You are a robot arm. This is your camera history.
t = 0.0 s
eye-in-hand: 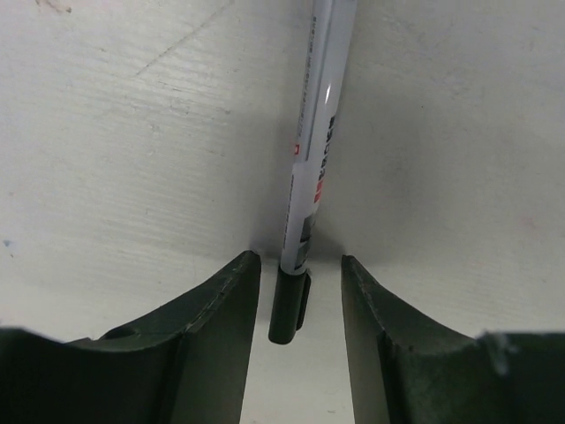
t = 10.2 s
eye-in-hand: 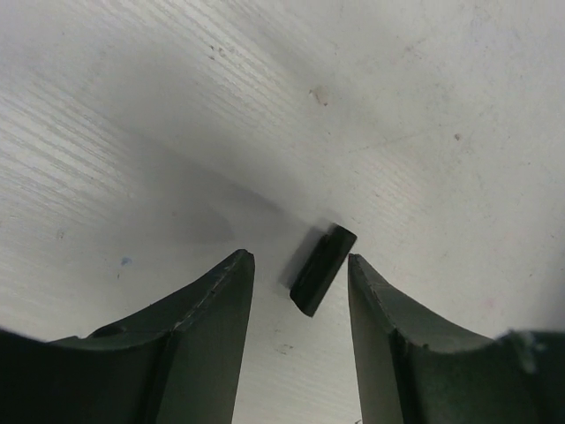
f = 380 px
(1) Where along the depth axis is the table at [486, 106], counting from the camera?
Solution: about 17 cm
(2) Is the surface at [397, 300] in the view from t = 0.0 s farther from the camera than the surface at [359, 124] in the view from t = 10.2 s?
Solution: no
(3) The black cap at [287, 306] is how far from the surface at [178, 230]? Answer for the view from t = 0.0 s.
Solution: about 5 cm
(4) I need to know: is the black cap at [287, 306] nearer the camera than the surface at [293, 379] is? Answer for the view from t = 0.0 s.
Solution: yes
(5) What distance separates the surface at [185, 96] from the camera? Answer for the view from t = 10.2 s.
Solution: about 14 cm
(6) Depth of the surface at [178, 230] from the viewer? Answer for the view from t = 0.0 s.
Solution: about 15 cm
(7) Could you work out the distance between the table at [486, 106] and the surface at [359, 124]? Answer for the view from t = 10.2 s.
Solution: about 7 cm
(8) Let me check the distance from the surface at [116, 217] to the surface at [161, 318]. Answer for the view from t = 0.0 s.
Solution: about 8 cm
